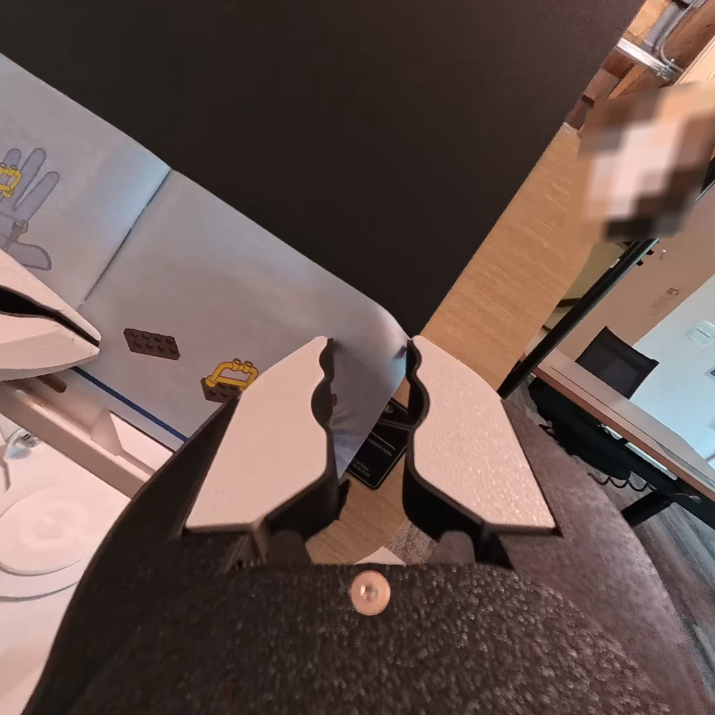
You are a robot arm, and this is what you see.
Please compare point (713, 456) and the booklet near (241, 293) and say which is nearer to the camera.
booklet near (241, 293)
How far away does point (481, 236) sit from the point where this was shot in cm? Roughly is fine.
14
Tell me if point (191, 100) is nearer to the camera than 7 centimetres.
No.
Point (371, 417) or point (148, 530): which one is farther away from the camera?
point (371, 417)
